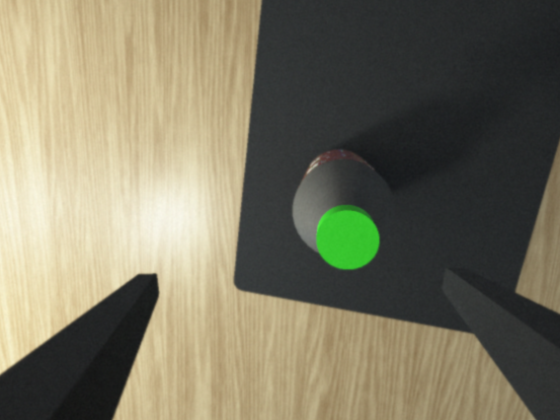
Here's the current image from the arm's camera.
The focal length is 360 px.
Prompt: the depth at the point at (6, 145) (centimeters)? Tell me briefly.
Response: 41.5 centimetres.

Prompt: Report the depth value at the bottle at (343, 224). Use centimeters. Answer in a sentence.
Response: The depth is 17.4 centimetres.

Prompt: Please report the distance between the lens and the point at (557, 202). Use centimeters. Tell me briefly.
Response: Close to 35.1 centimetres.

